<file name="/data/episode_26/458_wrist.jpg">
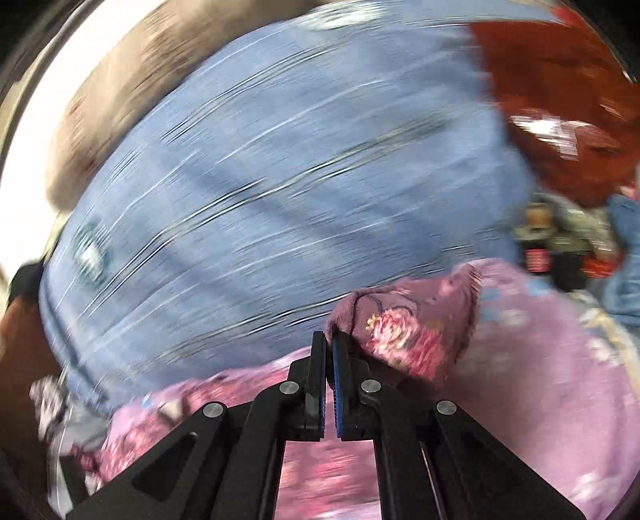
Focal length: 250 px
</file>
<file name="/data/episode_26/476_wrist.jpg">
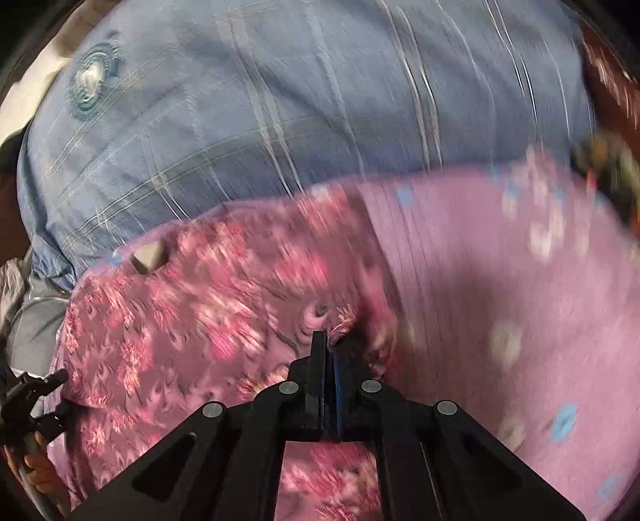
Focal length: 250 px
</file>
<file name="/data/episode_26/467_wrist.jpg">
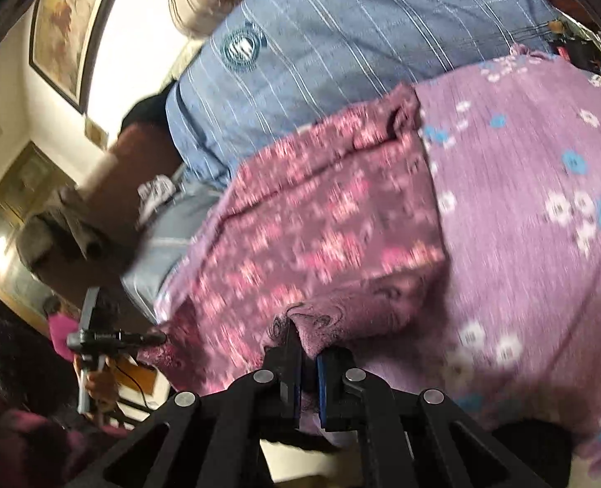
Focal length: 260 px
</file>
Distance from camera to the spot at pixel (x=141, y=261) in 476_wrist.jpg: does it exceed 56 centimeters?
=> no
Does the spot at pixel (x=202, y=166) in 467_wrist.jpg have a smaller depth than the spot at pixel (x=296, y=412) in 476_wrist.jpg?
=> no
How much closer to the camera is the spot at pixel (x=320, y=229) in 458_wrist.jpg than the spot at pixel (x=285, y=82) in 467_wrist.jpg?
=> 28.4 centimeters
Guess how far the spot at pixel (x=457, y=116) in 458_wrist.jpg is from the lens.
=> 22.1 centimeters
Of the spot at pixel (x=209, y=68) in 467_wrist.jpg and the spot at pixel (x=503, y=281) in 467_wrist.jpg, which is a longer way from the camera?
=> the spot at pixel (x=209, y=68) in 467_wrist.jpg
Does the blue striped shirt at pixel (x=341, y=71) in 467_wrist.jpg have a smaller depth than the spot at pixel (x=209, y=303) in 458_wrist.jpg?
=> no
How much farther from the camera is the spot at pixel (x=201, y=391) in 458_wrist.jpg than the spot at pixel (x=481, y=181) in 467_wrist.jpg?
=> 13.4 centimeters
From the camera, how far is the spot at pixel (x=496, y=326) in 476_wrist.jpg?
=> 12.1 centimeters
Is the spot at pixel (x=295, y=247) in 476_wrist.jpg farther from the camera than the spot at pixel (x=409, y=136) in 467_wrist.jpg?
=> no
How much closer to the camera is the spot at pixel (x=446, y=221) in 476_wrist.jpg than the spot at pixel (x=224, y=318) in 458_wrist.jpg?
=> 12.1 centimeters
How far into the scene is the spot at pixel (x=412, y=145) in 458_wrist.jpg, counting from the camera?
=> 23.8 centimeters
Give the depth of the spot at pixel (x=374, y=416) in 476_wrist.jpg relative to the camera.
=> 6.8 centimeters
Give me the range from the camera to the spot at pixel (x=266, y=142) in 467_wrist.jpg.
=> 69.2 centimeters
